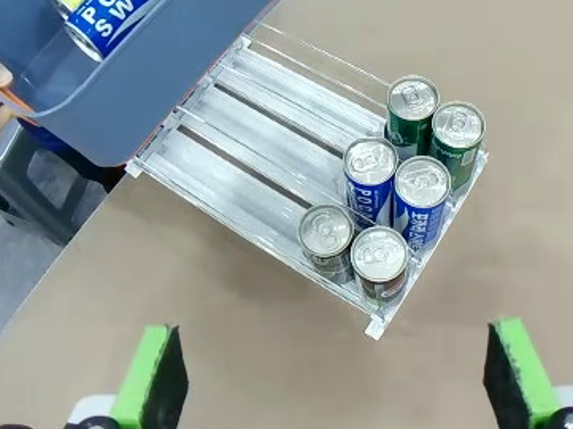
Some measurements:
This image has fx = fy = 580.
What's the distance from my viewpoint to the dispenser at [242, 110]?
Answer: Approximately 72.3 cm.
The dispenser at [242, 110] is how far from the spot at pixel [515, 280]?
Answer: Just about 39.4 cm.
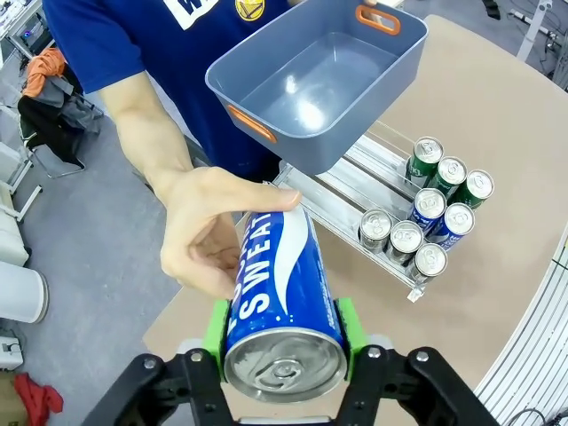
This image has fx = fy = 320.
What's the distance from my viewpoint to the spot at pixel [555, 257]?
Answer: Approximately 61.4 cm.
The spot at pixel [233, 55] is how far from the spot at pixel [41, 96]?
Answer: Just about 180.3 cm.
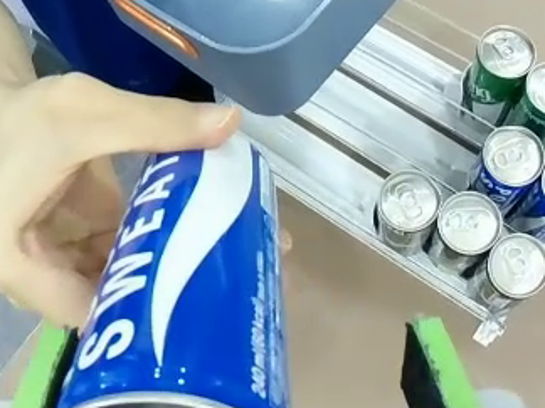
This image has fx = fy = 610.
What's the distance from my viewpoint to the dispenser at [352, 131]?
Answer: Approximately 63.1 cm.
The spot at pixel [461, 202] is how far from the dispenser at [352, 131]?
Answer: Just about 18.4 cm.
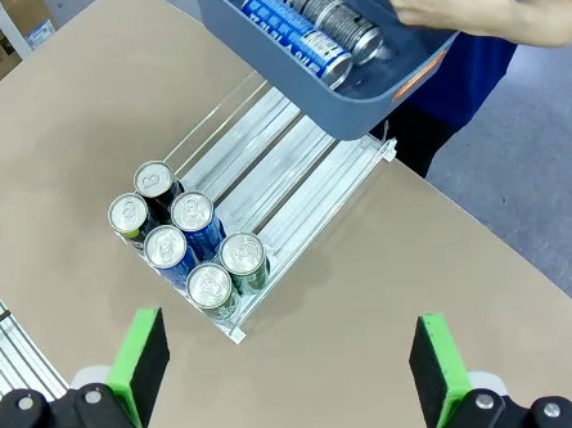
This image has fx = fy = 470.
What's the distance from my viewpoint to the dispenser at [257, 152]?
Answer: Approximately 71.9 cm.
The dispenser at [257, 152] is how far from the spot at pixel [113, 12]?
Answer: Just about 45.2 cm.
